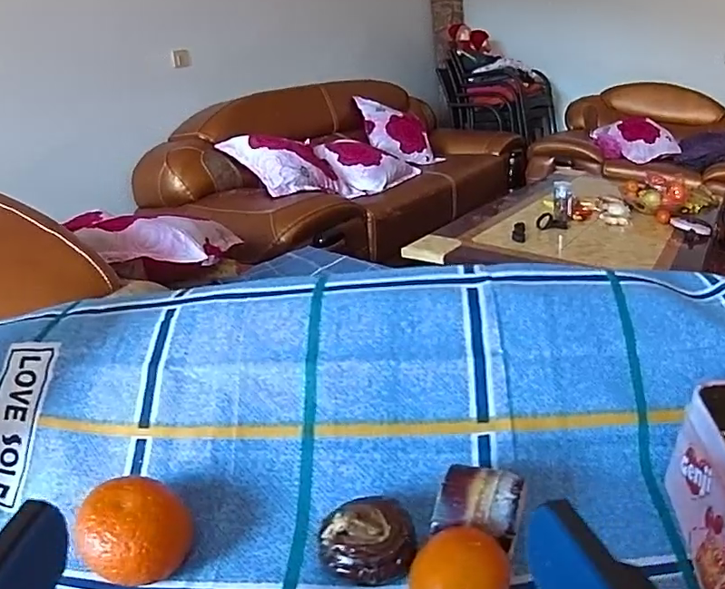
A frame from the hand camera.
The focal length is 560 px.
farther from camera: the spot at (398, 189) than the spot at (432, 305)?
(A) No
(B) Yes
(B)
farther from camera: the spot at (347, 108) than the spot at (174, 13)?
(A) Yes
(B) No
(A)
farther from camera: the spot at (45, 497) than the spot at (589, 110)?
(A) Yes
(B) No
(B)
